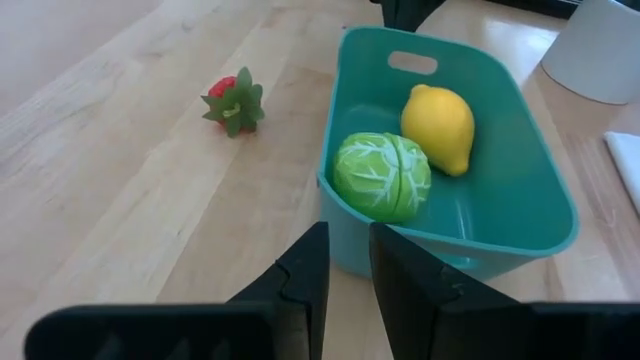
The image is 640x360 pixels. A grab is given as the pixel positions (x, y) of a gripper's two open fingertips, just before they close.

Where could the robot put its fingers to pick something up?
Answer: [[190, 97], [285, 138]]

